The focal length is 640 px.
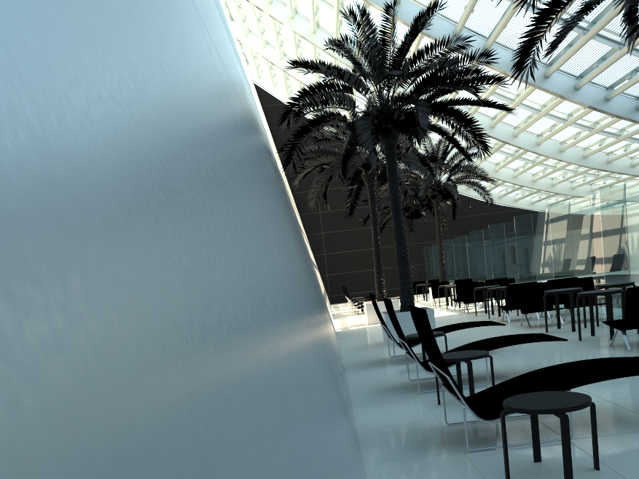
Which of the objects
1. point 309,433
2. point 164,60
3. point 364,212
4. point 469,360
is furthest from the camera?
point 364,212

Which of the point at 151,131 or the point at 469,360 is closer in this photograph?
the point at 151,131

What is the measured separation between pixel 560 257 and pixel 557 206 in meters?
1.22

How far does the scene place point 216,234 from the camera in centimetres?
148

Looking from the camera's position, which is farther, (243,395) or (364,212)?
(364,212)

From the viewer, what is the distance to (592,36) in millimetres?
16380

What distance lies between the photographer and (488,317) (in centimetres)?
1608

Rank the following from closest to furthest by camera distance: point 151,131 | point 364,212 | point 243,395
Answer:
1. point 243,395
2. point 151,131
3. point 364,212

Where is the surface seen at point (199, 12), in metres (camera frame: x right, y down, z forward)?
(-0.76, -1.41, 4.40)

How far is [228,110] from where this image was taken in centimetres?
375

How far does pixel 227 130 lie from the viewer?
3093 millimetres

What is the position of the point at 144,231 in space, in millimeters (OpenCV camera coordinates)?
(-226, -9, 844)

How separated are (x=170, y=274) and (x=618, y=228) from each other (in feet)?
43.8

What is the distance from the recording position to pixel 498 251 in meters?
21.2

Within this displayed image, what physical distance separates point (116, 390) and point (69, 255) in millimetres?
123

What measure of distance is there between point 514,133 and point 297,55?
33.9 feet

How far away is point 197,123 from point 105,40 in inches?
34.5

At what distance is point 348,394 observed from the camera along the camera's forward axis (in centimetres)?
777

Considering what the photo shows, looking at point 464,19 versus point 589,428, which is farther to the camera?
point 464,19

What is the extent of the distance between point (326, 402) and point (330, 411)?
70 mm

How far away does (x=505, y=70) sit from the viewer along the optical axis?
64.0ft

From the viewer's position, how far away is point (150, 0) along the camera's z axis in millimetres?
1895

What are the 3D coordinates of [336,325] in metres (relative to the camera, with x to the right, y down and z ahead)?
(0.54, 2.73, 20.29)
